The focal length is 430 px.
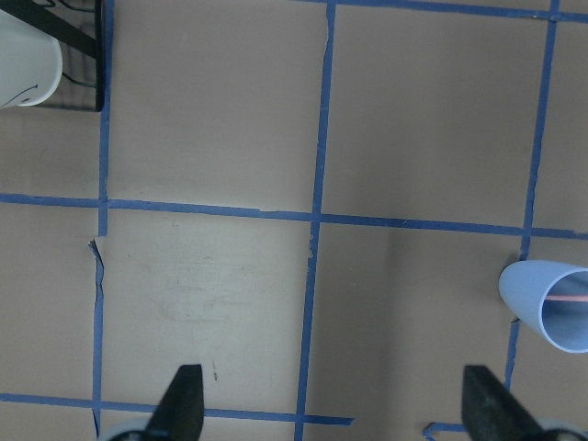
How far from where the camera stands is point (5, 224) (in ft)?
1.58

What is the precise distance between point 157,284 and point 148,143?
0.16 m

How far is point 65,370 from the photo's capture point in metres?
0.50

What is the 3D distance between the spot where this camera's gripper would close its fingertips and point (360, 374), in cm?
36.5

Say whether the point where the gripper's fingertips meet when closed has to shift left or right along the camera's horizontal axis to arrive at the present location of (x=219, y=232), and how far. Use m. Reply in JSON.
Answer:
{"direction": "left", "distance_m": 0.100}

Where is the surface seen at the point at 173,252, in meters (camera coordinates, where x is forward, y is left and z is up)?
(0.486, 0.140, -0.034)

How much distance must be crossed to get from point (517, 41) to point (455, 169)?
0.15 metres

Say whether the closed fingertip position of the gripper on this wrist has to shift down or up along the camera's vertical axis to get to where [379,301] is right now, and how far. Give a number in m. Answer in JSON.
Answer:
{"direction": "down", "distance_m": 0.034}

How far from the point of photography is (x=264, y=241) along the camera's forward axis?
485 millimetres

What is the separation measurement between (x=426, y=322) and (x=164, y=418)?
1.409 feet

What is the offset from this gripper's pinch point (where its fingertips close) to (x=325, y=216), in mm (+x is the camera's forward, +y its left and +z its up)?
(323, -21, 64)

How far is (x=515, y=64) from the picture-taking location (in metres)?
0.47

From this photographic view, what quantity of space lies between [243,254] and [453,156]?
10.26 inches

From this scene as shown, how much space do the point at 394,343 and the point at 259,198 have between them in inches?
9.01

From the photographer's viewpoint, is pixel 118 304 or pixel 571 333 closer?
pixel 571 333

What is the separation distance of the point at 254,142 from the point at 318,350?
25.0 centimetres

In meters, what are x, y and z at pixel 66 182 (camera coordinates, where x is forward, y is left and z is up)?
(0.478, 0.258, 0.045)

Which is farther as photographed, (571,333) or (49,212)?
(49,212)

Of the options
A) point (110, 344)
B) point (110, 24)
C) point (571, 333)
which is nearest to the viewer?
point (571, 333)

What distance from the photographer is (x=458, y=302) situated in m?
0.49

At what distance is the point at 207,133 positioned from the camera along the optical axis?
475 mm

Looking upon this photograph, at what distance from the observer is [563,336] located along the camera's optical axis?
16.67 inches

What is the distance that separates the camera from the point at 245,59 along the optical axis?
468mm

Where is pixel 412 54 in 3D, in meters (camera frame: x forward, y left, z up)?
(0.468, -0.128, 0.184)

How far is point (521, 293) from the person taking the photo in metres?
0.42

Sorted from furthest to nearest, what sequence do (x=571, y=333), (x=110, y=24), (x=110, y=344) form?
(x=110, y=344) → (x=110, y=24) → (x=571, y=333)
